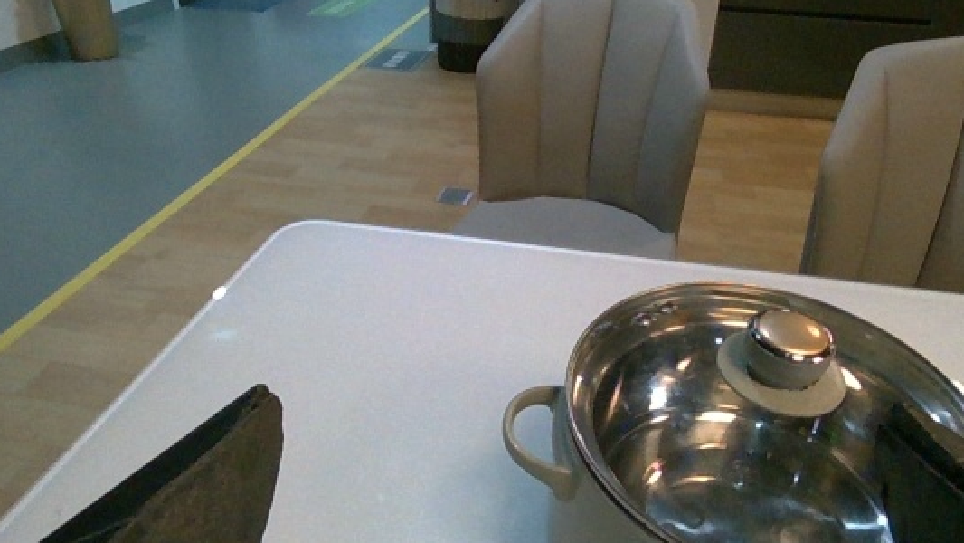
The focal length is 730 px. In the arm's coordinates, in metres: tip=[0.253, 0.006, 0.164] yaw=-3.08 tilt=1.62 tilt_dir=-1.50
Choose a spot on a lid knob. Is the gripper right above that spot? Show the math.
Lid knob: pixel (787, 344)
Going straight down, the gripper lands: below the picture
Offset right in the picture ≈ 0.140 m
Offset up in the picture ≈ 0.237 m
Picture right, in the arm's axes = (cos(yaw), sin(yaw)) = (cos(-3.08), sin(-3.08)) = (-0.998, -0.062)
Picture up, in the arm's axes = (-sin(yaw), cos(yaw)) = (0.062, -0.998)
Move = offset right * picture right + offset up * picture up = 0.140 * (-0.998, -0.062) + 0.237 * (0.062, -0.998) = (-0.125, -0.245) m
Goal = tip + move = (0.253, 0.006) + (-0.125, -0.245) = (0.128, -0.239) m
Distance to move = sqrt((-0.125)^2 + (-0.245)^2) = 0.275 m
Lined up (within 0.02 m)? 0.275 >= 0.02, so no
